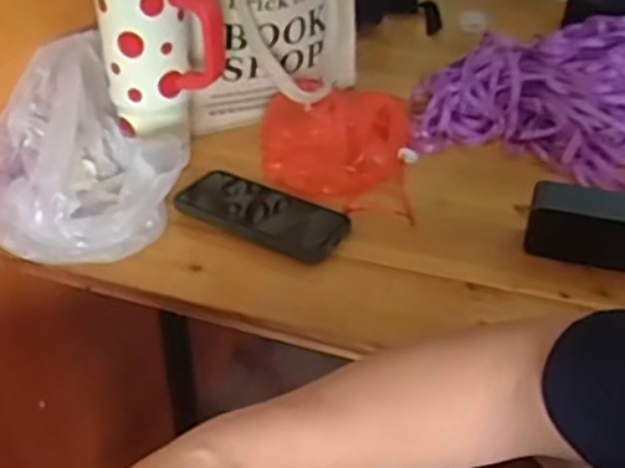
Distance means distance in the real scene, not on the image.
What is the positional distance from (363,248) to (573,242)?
0.608 ft

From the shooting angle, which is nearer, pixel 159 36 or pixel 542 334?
pixel 542 334

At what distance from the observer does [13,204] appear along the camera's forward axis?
2.211ft

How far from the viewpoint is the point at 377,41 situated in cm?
107.6

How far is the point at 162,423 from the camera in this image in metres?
1.150

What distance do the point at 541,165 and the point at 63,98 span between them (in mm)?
502

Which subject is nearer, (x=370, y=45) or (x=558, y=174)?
(x=558, y=174)

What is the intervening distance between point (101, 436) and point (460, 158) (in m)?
0.648

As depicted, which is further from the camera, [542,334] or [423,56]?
[423,56]

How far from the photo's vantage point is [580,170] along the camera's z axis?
81.2cm

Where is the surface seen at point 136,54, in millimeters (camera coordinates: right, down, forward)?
(-166, -170, 701)

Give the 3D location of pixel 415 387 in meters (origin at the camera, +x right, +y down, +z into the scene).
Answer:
(0.055, 0.083, 0.405)

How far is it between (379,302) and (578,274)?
0.187 meters

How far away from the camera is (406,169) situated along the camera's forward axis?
80.6 centimetres

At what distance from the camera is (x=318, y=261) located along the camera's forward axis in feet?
2.269

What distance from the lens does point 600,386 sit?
0.377 m

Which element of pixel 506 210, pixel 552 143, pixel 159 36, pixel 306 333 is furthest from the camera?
pixel 552 143

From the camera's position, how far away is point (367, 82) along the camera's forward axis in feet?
3.412

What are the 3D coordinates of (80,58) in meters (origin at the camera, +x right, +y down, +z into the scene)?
(-0.236, -0.178, 0.755)

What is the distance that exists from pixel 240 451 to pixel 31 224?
1.175ft

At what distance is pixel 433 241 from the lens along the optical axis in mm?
717

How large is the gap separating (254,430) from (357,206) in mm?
372

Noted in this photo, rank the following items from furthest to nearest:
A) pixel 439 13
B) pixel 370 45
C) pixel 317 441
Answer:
pixel 439 13 > pixel 370 45 > pixel 317 441
